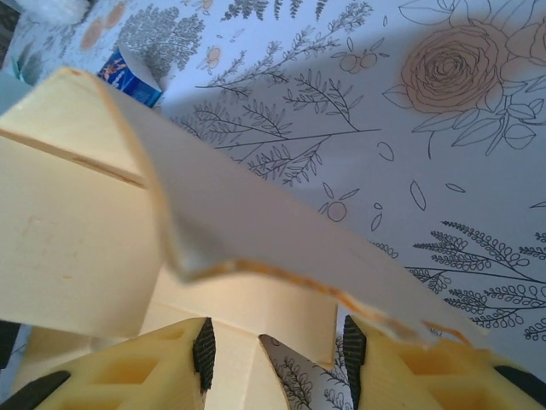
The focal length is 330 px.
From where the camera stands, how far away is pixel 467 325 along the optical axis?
0.111 meters

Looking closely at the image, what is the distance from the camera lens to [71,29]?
1.281 ft

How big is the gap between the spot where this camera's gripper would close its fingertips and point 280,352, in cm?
6.3

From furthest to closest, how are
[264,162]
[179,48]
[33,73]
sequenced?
[33,73], [179,48], [264,162]

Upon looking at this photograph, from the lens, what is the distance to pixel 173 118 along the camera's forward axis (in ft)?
0.773

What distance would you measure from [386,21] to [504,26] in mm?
52

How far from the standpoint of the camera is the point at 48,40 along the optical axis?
42.5 cm

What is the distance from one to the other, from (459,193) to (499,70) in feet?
0.170

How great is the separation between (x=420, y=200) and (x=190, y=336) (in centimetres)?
10.1

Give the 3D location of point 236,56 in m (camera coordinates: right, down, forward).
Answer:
(-0.025, -0.096, 0.217)

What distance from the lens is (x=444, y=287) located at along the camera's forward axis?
12.1 cm

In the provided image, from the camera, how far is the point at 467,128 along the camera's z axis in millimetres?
131

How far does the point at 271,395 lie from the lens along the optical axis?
0.143m

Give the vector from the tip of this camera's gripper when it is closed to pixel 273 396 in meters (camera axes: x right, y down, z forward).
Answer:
(-0.002, 0.047, 0.050)

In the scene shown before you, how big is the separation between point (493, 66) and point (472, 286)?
0.285 ft

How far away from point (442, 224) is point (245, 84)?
14.0 cm

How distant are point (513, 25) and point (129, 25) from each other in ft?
1.020

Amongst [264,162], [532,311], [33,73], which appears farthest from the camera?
[33,73]

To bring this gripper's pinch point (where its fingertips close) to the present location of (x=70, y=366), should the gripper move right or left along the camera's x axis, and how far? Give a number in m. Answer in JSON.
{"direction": "left", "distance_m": 0.042}

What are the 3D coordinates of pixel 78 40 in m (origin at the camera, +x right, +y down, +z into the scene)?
(-0.222, -0.184, 0.370)

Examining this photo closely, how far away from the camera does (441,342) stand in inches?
2.81

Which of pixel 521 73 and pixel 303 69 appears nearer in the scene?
pixel 521 73

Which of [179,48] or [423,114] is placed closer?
[423,114]

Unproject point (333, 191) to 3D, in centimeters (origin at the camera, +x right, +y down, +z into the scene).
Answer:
(2.7, -0.6, 15.5)

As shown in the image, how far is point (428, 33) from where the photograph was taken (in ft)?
0.490

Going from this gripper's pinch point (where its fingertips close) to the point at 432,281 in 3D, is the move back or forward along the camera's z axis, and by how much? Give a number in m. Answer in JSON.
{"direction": "forward", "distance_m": 0.031}
